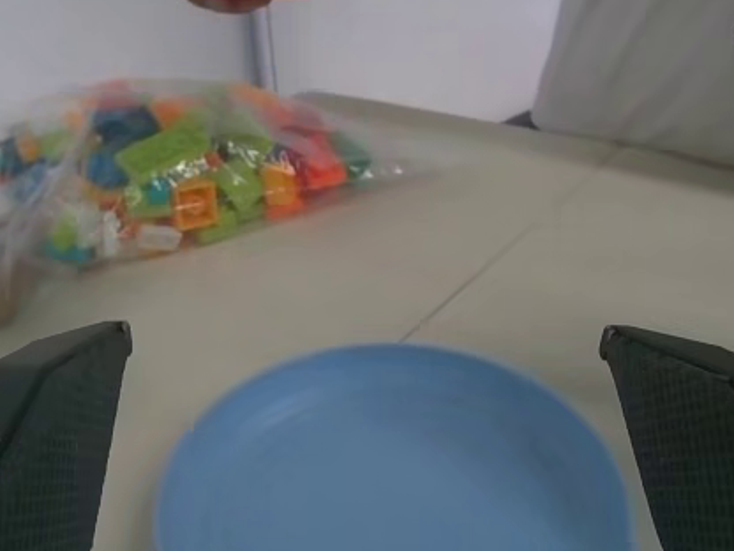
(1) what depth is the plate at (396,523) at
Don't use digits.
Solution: three hundred five millimetres
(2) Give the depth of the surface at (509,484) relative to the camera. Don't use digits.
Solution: three hundred twenty-two millimetres
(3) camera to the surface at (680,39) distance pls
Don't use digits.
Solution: six hundred forty-six millimetres
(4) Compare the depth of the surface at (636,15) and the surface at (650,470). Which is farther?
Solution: the surface at (636,15)
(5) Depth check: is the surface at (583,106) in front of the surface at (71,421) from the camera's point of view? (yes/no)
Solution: no
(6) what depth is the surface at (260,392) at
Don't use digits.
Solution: three hundred sixty-one millimetres
